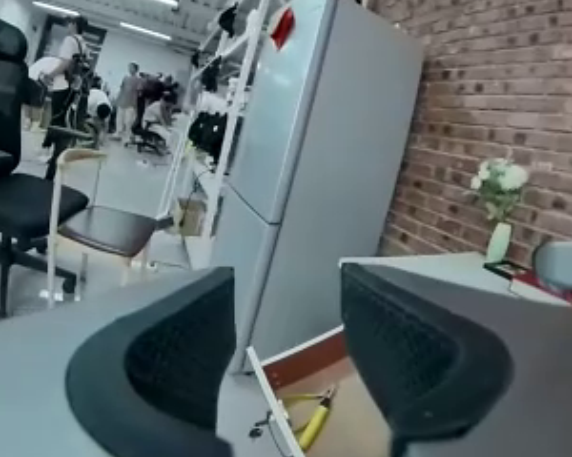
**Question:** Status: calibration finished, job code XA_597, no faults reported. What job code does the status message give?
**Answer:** The job code is XA_597.

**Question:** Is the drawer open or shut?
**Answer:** The drawer is open.

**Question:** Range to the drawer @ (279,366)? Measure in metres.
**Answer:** 0.615 m.

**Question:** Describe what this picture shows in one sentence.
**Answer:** A gripper is held above an open drawer with a yellow-handled tool in it, with a tall fridge, a brick wall, chairs and several people in the room beyond.

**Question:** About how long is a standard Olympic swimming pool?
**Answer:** 50 metres

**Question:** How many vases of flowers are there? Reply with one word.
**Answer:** One

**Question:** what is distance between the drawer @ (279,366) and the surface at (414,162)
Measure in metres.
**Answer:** 0.946 m.

